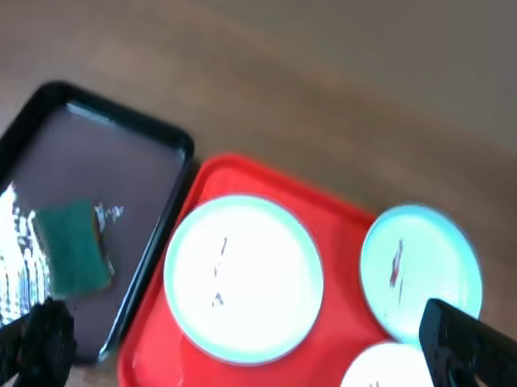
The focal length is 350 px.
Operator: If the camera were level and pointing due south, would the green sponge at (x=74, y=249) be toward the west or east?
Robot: east
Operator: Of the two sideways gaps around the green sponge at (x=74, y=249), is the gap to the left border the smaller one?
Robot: yes
